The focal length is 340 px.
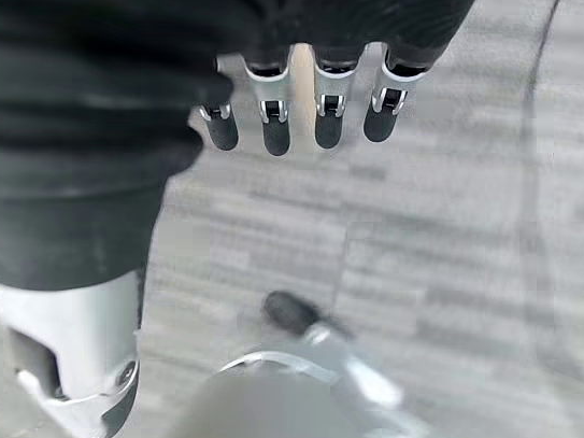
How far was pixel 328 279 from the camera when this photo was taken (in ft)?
2.02

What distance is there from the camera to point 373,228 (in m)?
0.61

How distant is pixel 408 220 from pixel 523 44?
1.188 feet

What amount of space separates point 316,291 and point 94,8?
1.969ft

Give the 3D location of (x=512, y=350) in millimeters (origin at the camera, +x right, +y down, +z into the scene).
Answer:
(351, 211, 574)

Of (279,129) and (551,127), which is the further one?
(551,127)

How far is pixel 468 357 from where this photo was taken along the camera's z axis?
1.899 ft

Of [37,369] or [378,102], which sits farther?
[378,102]

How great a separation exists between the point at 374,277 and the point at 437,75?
37.5 cm

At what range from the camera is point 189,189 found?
0.67 metres

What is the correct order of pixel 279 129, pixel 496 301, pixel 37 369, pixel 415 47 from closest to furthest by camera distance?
pixel 37 369, pixel 415 47, pixel 279 129, pixel 496 301

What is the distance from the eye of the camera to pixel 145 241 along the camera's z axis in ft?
0.23

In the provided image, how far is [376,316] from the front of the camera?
599 millimetres

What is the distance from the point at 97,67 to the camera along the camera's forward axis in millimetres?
45

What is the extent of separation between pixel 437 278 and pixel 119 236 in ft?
1.99

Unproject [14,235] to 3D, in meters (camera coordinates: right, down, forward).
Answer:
(-0.043, 0.003, 0.049)

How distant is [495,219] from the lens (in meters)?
0.60

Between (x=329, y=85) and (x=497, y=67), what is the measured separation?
0.61m

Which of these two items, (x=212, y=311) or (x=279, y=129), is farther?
(x=212, y=311)

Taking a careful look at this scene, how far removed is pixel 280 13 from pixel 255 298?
0.60 metres

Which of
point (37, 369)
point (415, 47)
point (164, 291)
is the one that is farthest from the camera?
point (164, 291)

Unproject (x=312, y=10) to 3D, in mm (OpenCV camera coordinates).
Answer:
(4, -41, 68)

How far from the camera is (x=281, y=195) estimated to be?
0.64m
